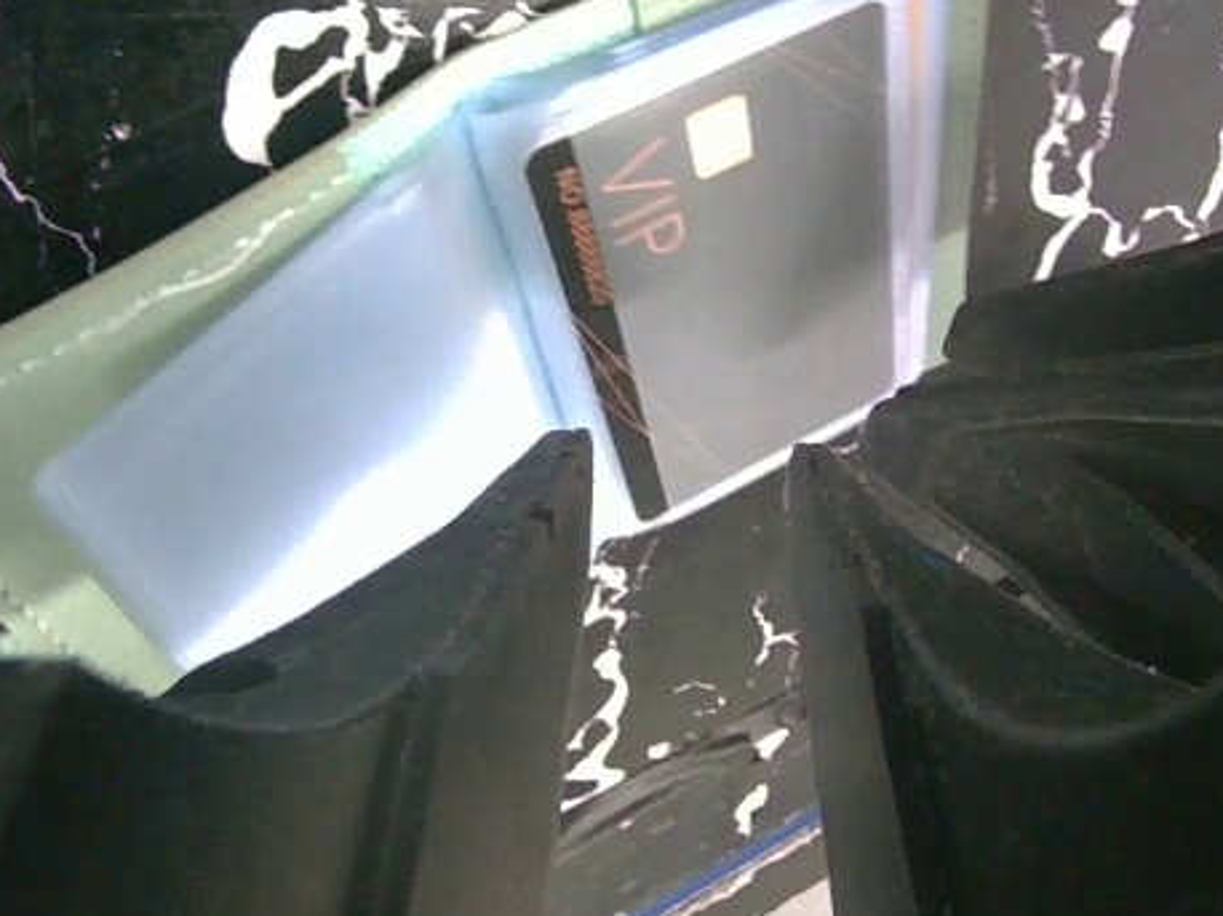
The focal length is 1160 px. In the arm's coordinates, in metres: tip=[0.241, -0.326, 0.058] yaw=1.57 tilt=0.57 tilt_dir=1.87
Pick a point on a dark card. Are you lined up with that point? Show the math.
Dark card: at (751, 287)
Where the gripper would land: (581, 336)
Offset right in the image ≈ 0.028 m
Offset up in the image ≈ -0.002 m
Image right, in the arm's axes = (cos(yaw), sin(yaw)) = (cos(1.57), sin(1.57)) = (0.001, 1.000)
Image up, in the arm's axes = (-sin(yaw), cos(yaw)) = (-1.000, 0.001)
Move = offset right · image right + offset up · image up = 0.028 · (0.001, 1.000) + (-0.002) · (-1.000, 0.001) = (0.002, 0.028) m
New position = tip + move = (0.241, -0.326) + (0.002, 0.028) = (0.243, -0.298) m
Distance to move = √(0.002² + 0.028²) = 0.028 m
Lined up (within 0.02 m)? 0.028 ≥ 0.02, so no
